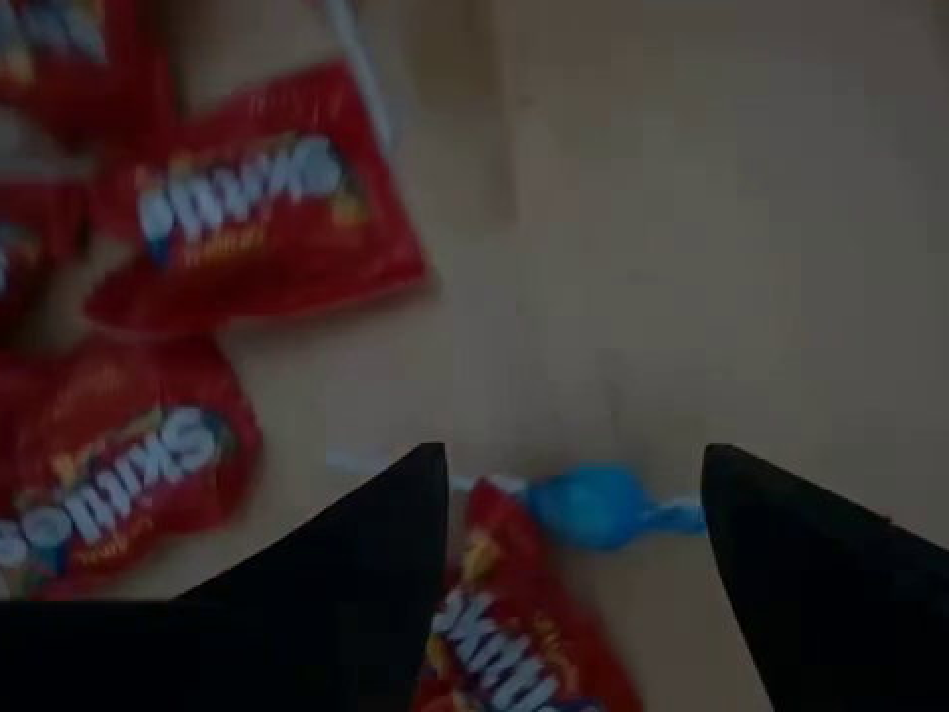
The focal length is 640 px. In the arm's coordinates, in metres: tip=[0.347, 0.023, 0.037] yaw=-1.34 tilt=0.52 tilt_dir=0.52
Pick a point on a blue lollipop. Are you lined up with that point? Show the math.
Blue lollipop: at (596, 505)
Going straight down, the gripper lands at: (594, 464)
Offset right in the picture ≈ 0.001 m
Offset up in the picture ≈ -0.008 m
Picture right, in the arm's axes = (cos(yaw), sin(yaw)) = (cos(-1.34), sin(-1.34)) = (0.229, -0.973)
Picture up, in the arm's axes = (-sin(yaw), cos(yaw)) = (0.973, 0.229)
Move = offset right * picture right + offset up * picture up = 0.001 * (0.229, -0.973) + (-0.008) * (0.973, 0.229) = (-0.008, -0.003) m
Target = tip + move = (0.347, 0.023) + (-0.008, -0.003) = (0.339, 0.020) m
Length of the move = sqrt((-0.008)^2 + (-0.003)^2) = 0.009 m
Lined up (within 0.02 m)? 0.009 < 0.02, so yes
